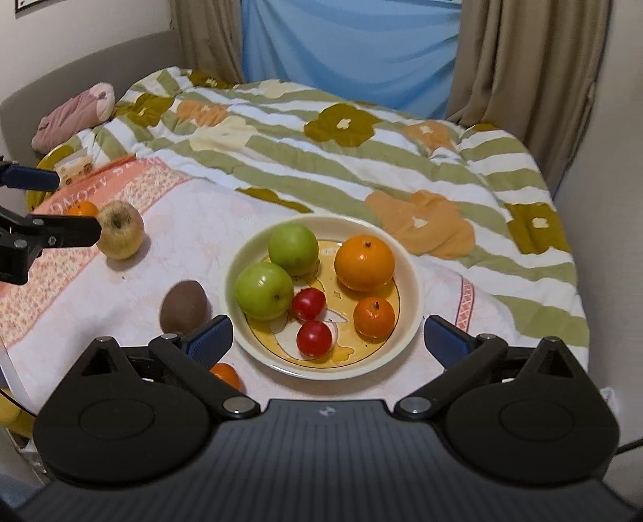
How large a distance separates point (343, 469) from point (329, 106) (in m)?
1.144

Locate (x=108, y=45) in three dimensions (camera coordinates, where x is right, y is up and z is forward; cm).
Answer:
(-108.6, 101.8, 92.3)

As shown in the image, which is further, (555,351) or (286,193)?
(286,193)

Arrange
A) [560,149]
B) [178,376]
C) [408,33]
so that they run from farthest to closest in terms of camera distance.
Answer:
1. [408,33]
2. [560,149]
3. [178,376]

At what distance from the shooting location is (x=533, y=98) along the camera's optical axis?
33.96 inches

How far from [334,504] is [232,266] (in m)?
0.281

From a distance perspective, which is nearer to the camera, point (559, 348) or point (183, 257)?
point (559, 348)

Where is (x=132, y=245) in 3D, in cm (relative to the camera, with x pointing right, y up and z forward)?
(-23.8, 0.5, 31.5)

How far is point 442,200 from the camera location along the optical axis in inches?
28.67

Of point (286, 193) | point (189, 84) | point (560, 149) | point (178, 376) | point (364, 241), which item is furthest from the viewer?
point (189, 84)

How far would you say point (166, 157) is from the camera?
34.62 inches

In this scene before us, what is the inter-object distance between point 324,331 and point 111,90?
4.162 feet

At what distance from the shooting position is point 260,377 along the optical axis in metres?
0.249

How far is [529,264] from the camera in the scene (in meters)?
0.585

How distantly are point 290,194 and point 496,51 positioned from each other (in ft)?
3.045

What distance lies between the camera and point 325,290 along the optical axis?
1.033 ft

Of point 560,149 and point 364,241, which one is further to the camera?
point 560,149

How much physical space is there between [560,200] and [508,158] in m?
0.486

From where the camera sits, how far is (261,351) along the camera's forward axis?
239 millimetres

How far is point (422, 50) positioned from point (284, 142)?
2.800 feet

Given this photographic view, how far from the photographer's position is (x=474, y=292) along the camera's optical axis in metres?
0.324

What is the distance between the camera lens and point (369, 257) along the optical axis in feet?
0.948

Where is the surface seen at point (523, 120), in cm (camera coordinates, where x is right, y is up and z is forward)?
(80.2, 52.5, 94.3)
